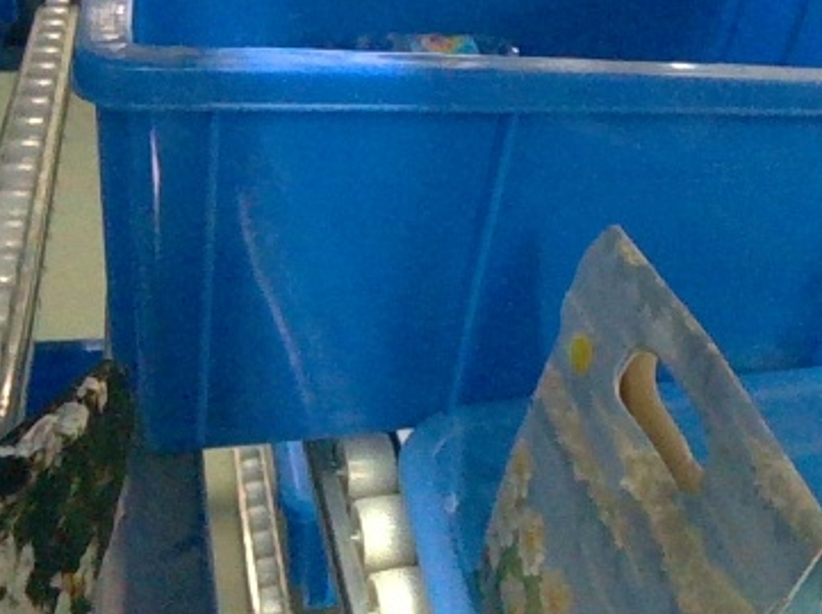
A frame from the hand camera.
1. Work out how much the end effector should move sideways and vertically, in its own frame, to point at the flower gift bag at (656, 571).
Right by 4.6 cm, down by 13.3 cm.
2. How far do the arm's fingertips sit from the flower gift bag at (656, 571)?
About 15.9 cm.
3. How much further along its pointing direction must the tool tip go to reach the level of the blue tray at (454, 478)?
About 17.9 cm.
